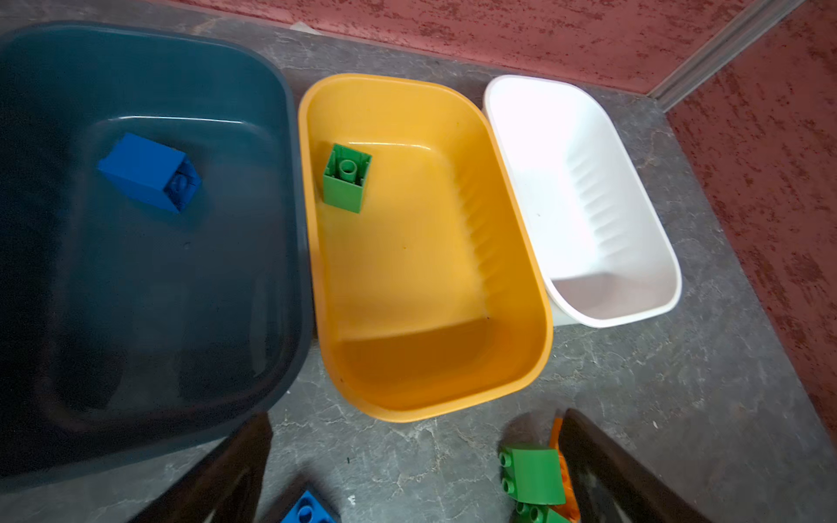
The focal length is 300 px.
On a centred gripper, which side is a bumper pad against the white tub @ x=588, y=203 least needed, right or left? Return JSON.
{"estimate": "left"}
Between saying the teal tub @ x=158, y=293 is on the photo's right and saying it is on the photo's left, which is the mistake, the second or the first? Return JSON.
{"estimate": "the first"}
